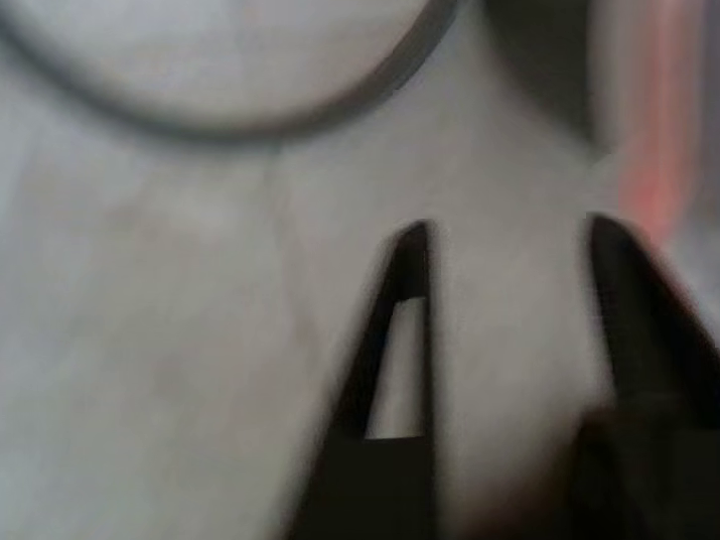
Depth estimate for point x=420, y=158, please.
A: 8 in B: 15 in
B

I want to know how far point x=192, y=462 is from the camera.
A: 17 in B: 9 in
A

Say how far point x=192, y=462 is from point x=333, y=188.
A: 11 in B: 8 in C: 6 in
B

camera to point x=547, y=269 distance pls
A: 17 in B: 36 in
A

What's the distance to point x=492, y=209 from the camera position?
A: 27 in B: 16 in
B

Quick check: how far is point x=492, y=209 from point x=363, y=88?
A: 8 in B: 4 in C: 28 in D: 15 in
B

